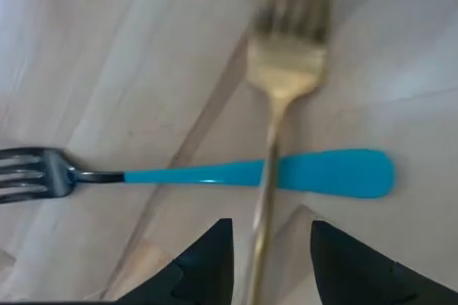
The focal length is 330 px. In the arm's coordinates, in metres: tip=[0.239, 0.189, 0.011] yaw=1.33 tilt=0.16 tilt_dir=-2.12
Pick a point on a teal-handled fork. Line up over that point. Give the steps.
Teal-handled fork: at (219, 175)
Where the gripper would land: (277, 210)
Gap right in the picture ≈ -0.022 m
Gap up in the picture ≈ 0.014 m
Picture right, in the arm's axes = (cos(yaw), sin(yaw)) = (cos(1.33), sin(1.33)) = (0.238, 0.971)
Picture up, in the arm's axes = (-sin(yaw), cos(yaw)) = (-0.971, 0.238)
Move = gap right × picture right + gap up × picture up = -0.022 × (0.238, 0.971) + 0.014 × (-0.971, 0.238) = (-0.019, -0.018) m
Target = tip + move = (0.239, 0.189) + (-0.019, -0.018) = (0.220, 0.171) m
Length of the move = √((-0.019)² + (-0.018)²) = 0.026 m
Lined up before the move (within 0.02 m)? 0.026 ≥ 0.02, so no
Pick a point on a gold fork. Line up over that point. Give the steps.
Gold fork: at (273, 142)
Where the gripper would land: (277, 210)
Gap right in the picture ≈ -0.001 m
Gap up in the picture ≈ 0.026 m
Picture right, in the arm's axes = (cos(yaw), sin(yaw)) = (cos(1.33), sin(1.33)) = (0.238, 0.971)
Picture up, in the arm's axes = (-sin(yaw), cos(yaw)) = (-0.971, 0.238)
Move = gap right × picture right + gap up × picture up = -0.001 × (0.238, 0.971) + 0.026 × (-0.971, 0.238) = (-0.025, 0.005) m
Target = tip + move = (0.239, 0.189) + (-0.025, 0.005) = (0.214, 0.194) m
Length of the move = √((-0.025)² + 0.005²) = 0.025 m
Lined up before the move (within 0.02 m)? 0.025 ≥ 0.02, so no
